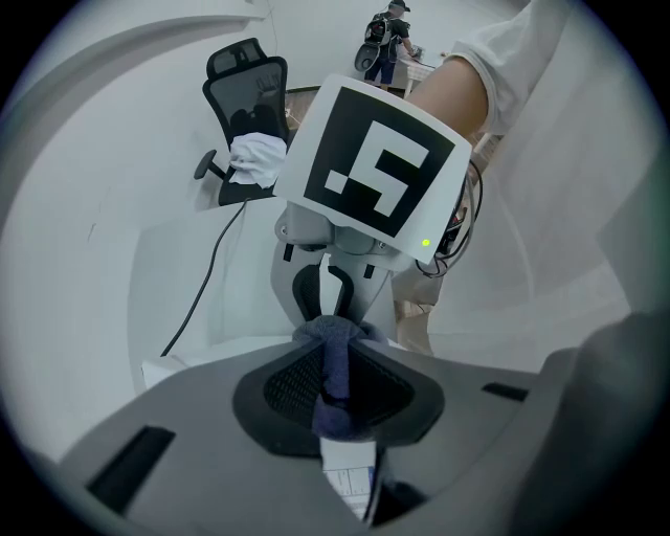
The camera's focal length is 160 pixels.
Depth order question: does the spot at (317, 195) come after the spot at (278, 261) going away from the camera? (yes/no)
No.
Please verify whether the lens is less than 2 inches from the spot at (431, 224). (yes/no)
No.
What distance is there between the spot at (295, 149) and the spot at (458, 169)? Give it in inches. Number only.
3.9
